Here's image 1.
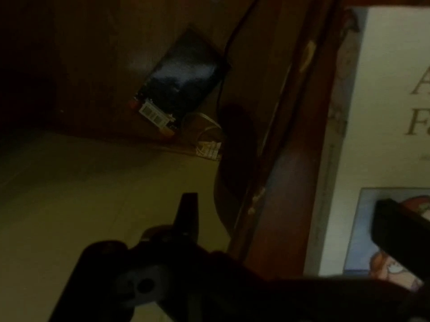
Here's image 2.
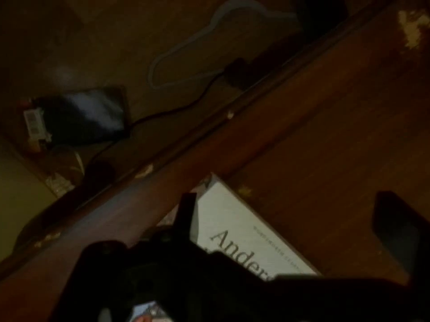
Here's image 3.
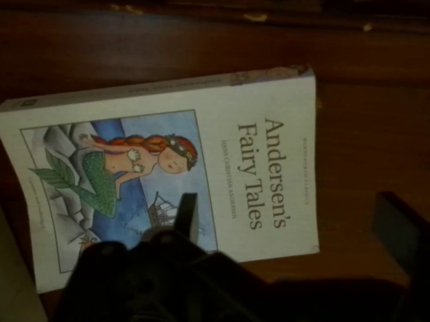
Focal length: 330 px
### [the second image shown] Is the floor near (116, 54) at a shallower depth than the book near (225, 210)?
No.

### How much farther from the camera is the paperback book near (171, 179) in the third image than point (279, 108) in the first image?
6.2 cm.

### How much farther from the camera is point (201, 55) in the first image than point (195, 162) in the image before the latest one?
41.4 cm.

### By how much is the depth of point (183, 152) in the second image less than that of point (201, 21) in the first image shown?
40.4 cm.

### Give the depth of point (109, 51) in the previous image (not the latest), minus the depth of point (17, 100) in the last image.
45.7 cm.

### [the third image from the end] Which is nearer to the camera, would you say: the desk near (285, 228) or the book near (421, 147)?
The book.

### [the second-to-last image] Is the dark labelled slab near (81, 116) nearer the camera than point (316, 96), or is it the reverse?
Point (316, 96).

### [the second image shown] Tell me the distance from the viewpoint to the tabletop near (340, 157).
23.3 cm.

